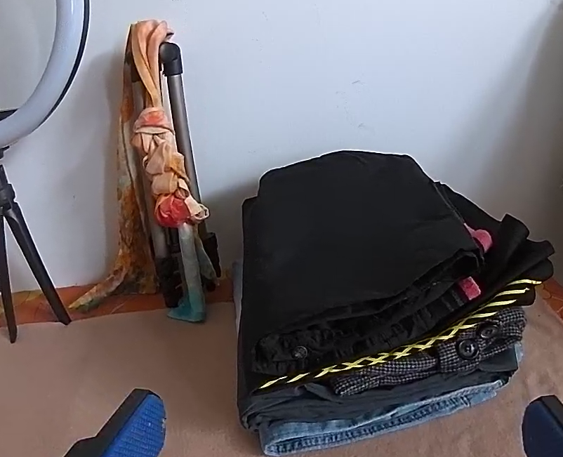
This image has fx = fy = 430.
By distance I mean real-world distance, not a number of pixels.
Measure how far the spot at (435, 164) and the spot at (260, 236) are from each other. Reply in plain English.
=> Somewhere around 0.312 metres.
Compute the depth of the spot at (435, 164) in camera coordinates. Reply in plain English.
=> Its depth is about 0.557 metres.
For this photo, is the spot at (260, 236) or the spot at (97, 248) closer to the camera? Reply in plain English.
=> The closer one is the spot at (260, 236).
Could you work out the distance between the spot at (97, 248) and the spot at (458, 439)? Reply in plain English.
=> approx 0.501 metres
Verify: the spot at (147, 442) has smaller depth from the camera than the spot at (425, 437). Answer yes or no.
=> yes
